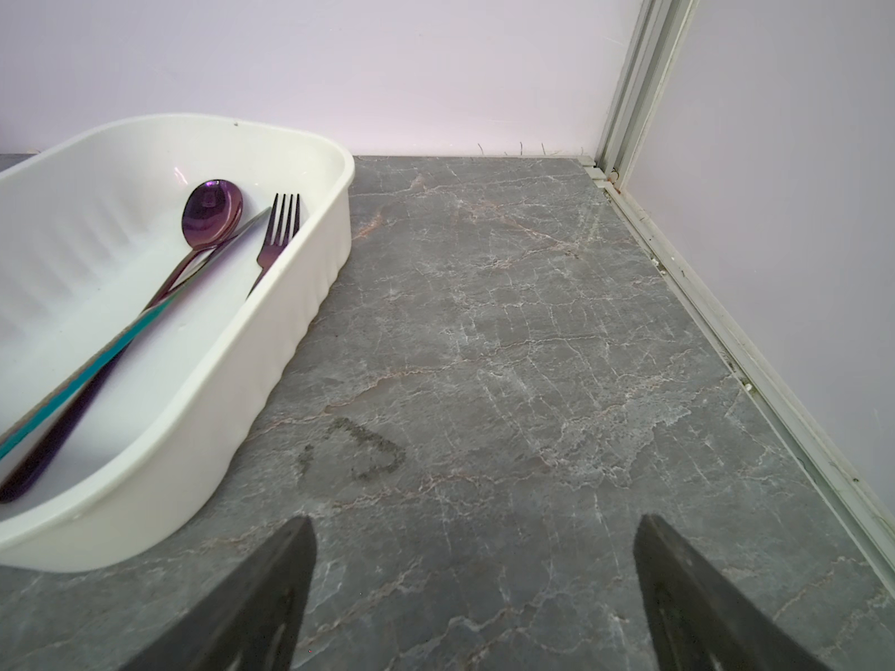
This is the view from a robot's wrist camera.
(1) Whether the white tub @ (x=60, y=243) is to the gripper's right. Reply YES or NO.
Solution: NO
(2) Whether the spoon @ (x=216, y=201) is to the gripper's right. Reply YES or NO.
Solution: NO
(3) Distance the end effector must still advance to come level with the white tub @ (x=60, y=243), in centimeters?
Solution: Approx. 17cm.
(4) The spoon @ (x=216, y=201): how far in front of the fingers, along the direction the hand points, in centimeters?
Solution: 21cm or so.
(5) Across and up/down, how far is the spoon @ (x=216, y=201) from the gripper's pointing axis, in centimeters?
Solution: Go 18cm left and 4cm up.
